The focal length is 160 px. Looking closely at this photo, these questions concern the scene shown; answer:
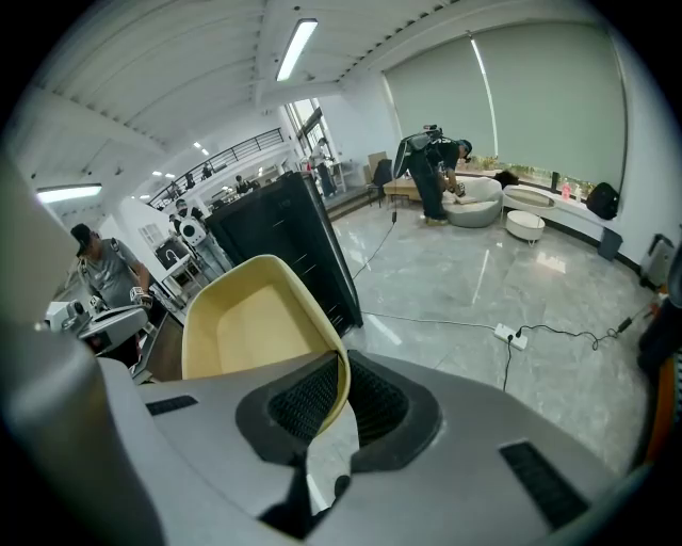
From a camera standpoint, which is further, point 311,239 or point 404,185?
point 404,185

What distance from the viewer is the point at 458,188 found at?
155.5 cm

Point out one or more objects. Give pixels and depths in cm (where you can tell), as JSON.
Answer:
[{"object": "fridge", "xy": [287, 240], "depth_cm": 76.9}, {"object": "container", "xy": [249, 319]}]

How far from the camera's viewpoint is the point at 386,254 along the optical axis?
1.793 metres

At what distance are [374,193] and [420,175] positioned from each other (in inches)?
74.70

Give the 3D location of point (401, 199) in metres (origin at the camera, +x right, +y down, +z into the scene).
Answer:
(1.209, -1.478, 3.009)

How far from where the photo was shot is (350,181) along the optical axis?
399.0cm

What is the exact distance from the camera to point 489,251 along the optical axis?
1267mm

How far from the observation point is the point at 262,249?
704 mm

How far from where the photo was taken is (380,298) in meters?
1.332

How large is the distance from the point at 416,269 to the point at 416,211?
147.3 centimetres

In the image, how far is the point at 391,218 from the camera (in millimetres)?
2502

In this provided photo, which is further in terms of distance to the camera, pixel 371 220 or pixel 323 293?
pixel 371 220

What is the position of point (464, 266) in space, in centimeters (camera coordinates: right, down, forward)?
(111.6, -5.9, 126.4)

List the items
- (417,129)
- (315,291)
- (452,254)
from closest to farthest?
1. (315,291)
2. (452,254)
3. (417,129)

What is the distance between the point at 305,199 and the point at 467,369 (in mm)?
1223

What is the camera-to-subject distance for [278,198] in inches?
25.57

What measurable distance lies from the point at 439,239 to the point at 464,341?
1241mm
